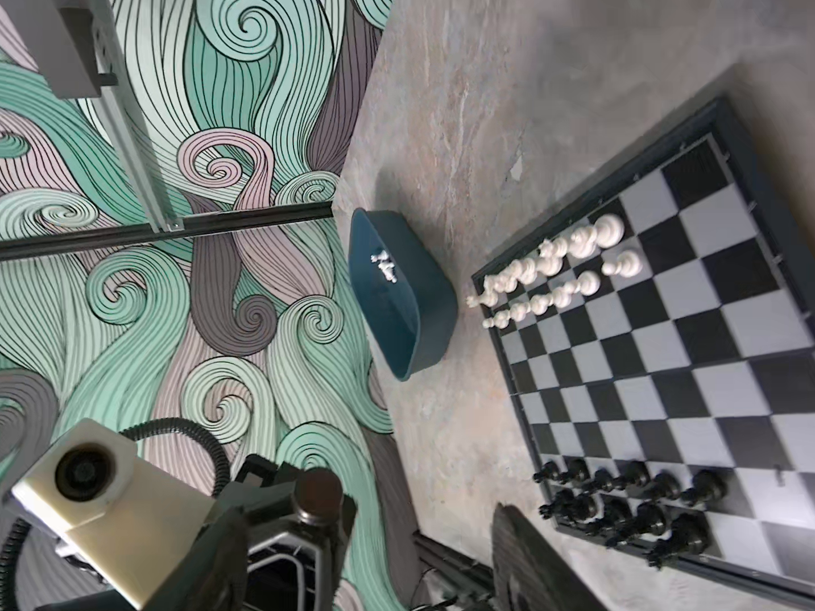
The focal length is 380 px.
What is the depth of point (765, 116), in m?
0.196
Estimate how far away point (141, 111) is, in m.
0.598
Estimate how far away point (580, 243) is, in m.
0.272
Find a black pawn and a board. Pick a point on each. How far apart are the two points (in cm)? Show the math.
Black pawn: at (710, 490), depth: about 22.9 cm
Board: at (706, 366), depth: about 22.5 cm
Difference in the image plane: about 7.0 cm
Depth difference = 22.9 - 22.5 = 0.4 cm
Straight-line distance = sqrt(difference in the image plane^2 + depth difference^2) = sqrt(7.0^2 + 0.4^2) = 7.0 cm
